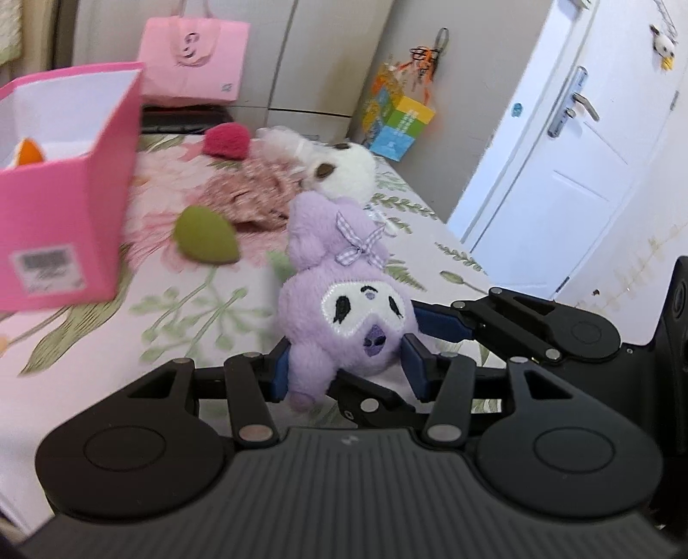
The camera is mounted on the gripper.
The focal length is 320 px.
<question>What distance separates point column 216, row 72 from the camera (inches)? Answer in JSON.</question>
<answer>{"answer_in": 28.4}</answer>
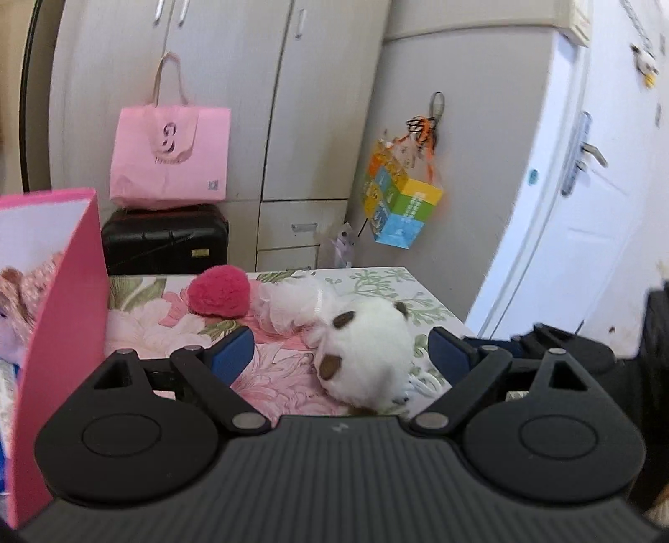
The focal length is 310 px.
<question>What distance separates point column 143, row 153 from the camera (inches)? Answer in JSON.</question>
<answer>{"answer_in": 25.5}</answer>
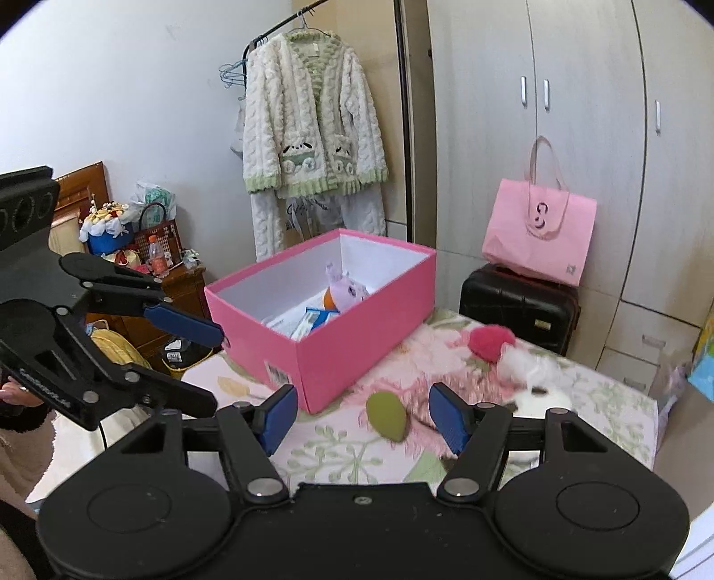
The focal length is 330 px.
<question>What distance separates point column 253, row 402 from the camera (inches)? Answer in JSON.</question>
<answer>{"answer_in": 15.5}</answer>
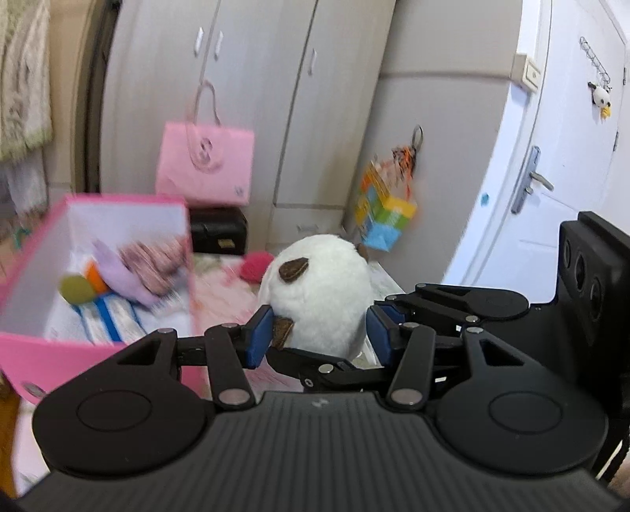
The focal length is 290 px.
<question>What distance separates point column 181, row 253 from the camera (inches)? Answer in JSON.</question>
<answer>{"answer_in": 12.4}</answer>
